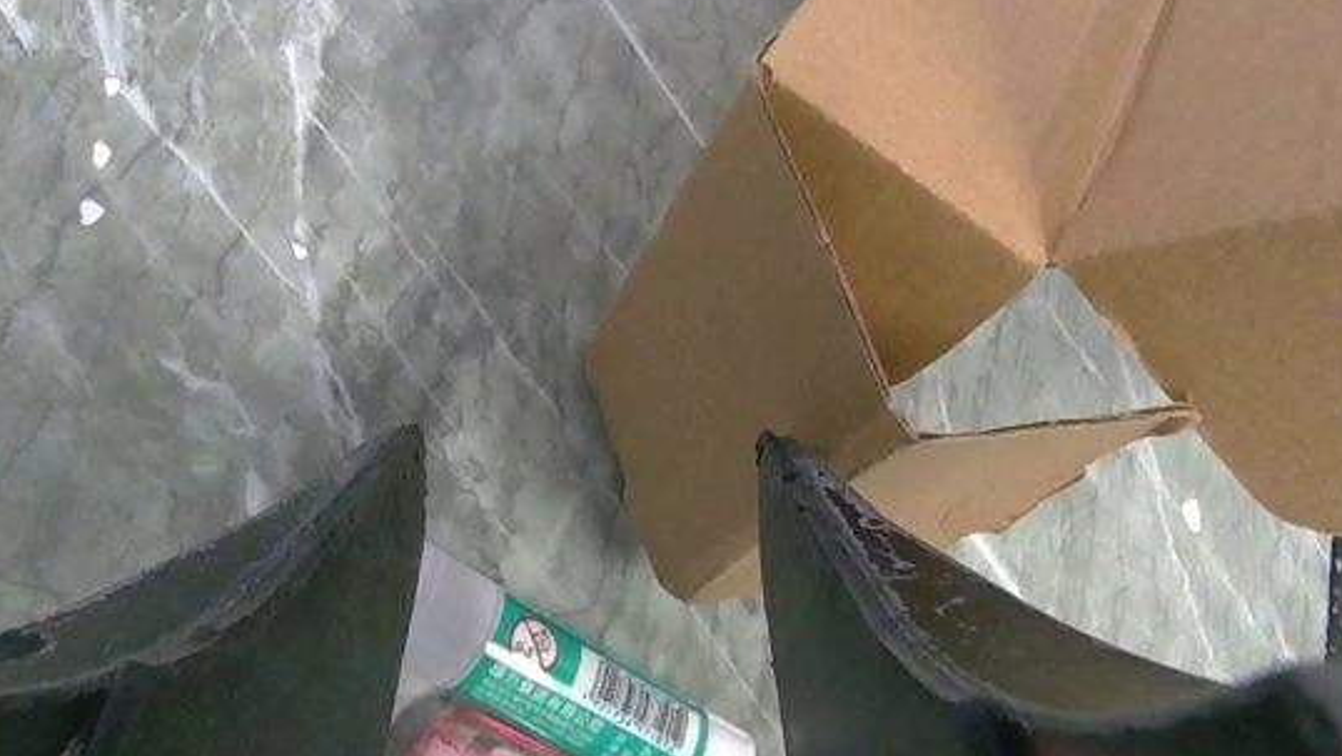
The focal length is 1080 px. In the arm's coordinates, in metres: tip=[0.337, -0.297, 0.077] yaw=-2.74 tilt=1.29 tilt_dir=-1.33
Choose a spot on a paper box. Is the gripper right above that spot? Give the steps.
Paper box: pixel (1255, 63)
Spot straight below the gripper: (435, 520)
Offset right in the image ≈ 0.073 m
Offset up in the image ≈ 0.053 m
Image right, in the arm's axes = (cos(yaw), sin(yaw)) = (cos(-2.74), sin(-2.74)) = (-0.920, -0.391)
Image up, in the arm's axes = (-sin(yaw), cos(yaw)) = (0.391, -0.920)
Move = offset right × image right + offset up × image up = 0.073 × (-0.920, -0.391) + 0.053 × (0.391, -0.920) = (-0.046, -0.077) m
Target = tip + move = (0.337, -0.297) + (-0.046, -0.077) = (0.291, -0.374) m
Distance to move = √((-0.046)² + (-0.077)²) = 0.090 m
Lined up (within 0.02 m)? 0.090 ≥ 0.02, so no
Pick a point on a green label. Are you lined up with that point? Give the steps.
Green label: pixel (545, 682)
Spot straight below the gripper: (435, 520)
Offset right in the image ≈ 0.015 m
Offset up in the image ≈ -0.029 m
Image right, in the arm's axes = (cos(yaw), sin(yaw)) = (cos(-2.74), sin(-2.74)) = (-0.920, -0.391)
Image up, in the arm's axes = (-sin(yaw), cos(yaw)) = (0.391, -0.920)
Move = offset right × image right + offset up × image up = 0.015 × (-0.920, -0.391) + (-0.029) × (0.391, -0.920) = (-0.025, 0.021) m
Target = tip + move = (0.337, -0.297) + (-0.025, 0.021) = (0.312, -0.276) m
Distance to move = √((-0.025)² + 0.021²) = 0.033 m
Lined up (within 0.02 m)? 0.033 ≥ 0.02, so no
